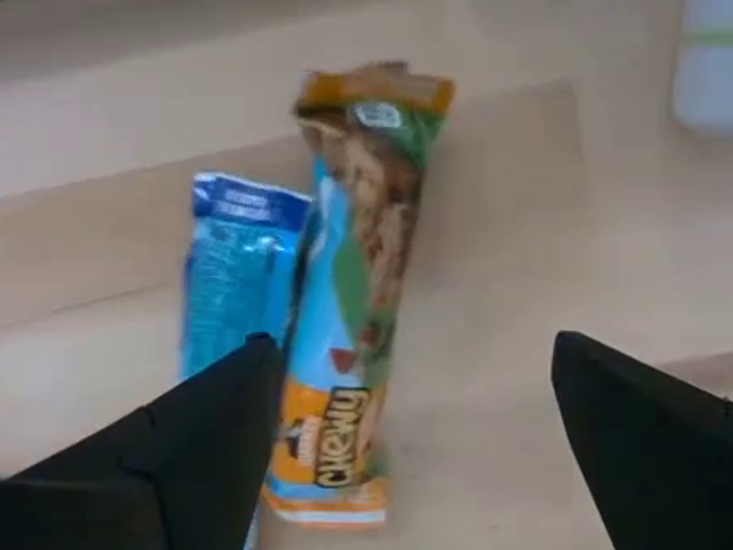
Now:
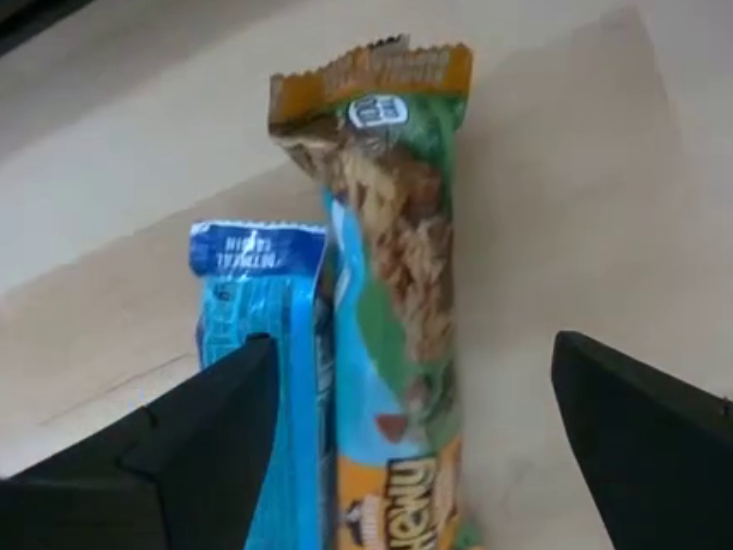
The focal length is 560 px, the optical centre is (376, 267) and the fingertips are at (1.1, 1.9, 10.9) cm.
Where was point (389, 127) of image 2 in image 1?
[387, 129]
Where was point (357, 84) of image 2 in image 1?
[366, 91]
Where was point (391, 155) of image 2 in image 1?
[384, 150]
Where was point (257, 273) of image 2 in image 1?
[251, 222]
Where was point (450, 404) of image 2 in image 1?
[387, 353]
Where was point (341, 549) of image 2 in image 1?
[277, 460]
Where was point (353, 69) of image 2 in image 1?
[366, 79]
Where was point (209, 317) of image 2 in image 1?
[202, 251]
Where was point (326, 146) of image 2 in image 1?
[336, 132]
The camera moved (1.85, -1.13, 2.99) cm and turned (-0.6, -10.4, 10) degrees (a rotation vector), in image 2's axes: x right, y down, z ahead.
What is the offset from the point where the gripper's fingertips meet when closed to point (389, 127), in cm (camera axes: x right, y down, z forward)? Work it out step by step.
In image 1: (387, 129)
Lens distortion: small
With the camera's turn undone = (387, 129) rotated by (0.6, 10.4, -10) degrees = (464, 112)
Disparity in x = 464 - 389 = 75 px
Pixels from centre = 464 - 376 = 88 px
Depth = (focal length * move right - pixels from centre * move ahead) / disparity = (560 * 1.85 - 88 * 2.99) / 75 = (1036 - 263.12) / 75 = 772.88 / 75 = 10.3 cm
Right of the camera = (x - centre x) * depth / focal length = (389 - 376) * 10.3 / 560 = 0.2 cm
Down from the camera = (y - centre y) * depth / focal length = (127 - 267) * 10.3 / 560 = -2.6 cm
Offset = (right, down, depth) - fingertips = (0.2, -2.6, 10.3) - (1.1, 1.9, 10.9) = (-0.9, -4.5, -0.6) cm
Would closing now pinch that exact spot? no
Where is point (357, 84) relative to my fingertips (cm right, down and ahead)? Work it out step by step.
In image 1: (366, 91)
Lens distortion: small
With the camera's turn undone = (366, 91) rotated by (0.6, 10.4, -10) degrees = (437, 79)
Disparity in x = 437 - 357 = 80 px
Pixels from centre = 437 - 376 = 61 px
Depth = (focal length * move right - pixels from centre * move ahead) / disparity = (560 * 1.85 - 61 * 2.99) / 80 = (1036 - 182.39) / 80 = 853.61 / 80 = 10.7 cm
Right of the camera = (x - centre x) * depth / focal length = (357 - 376) * 10.7 / 560 = -0.4 cm
Down from the camera = (y - centre y) * depth / focal length = (84 - 267) * 10.7 / 560 = -3.5 cm
Offset = (right, down, depth) - fingertips = (-0.4, -3.5, 10.7) - (1.1, 1.9, 10.9) = (-1.5, -5.4, -0.2) cm
Would closing now pinch that exact spot? no
